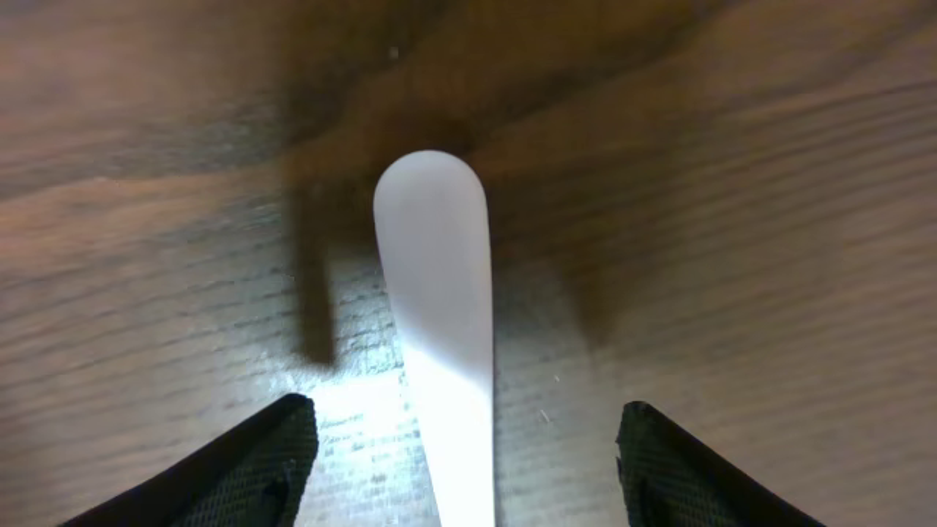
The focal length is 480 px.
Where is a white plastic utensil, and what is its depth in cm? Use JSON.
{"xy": [431, 211], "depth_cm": 9.9}
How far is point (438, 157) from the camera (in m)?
0.10
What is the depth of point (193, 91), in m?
0.09
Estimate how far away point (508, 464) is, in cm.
12.1
